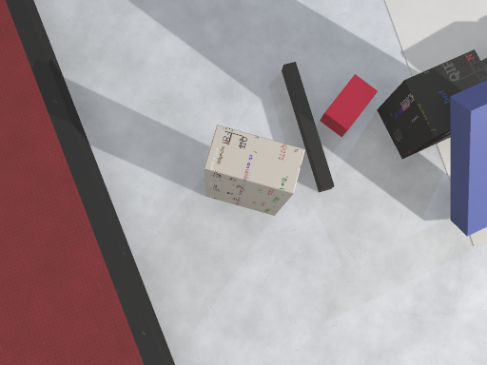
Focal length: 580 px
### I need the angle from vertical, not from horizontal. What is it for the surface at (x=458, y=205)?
About 0°.

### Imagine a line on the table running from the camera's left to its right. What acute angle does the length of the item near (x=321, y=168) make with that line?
About 74°.

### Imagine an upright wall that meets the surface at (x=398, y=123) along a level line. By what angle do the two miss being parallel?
About 0°.

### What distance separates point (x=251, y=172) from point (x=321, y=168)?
About 18.9 centimetres.

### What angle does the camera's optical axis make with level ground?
About 79°.

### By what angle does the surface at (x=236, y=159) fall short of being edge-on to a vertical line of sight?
About 90°.

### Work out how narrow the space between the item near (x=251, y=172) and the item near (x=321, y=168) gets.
About 4.1 centimetres.

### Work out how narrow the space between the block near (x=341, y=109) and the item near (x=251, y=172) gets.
About 9.6 centimetres.

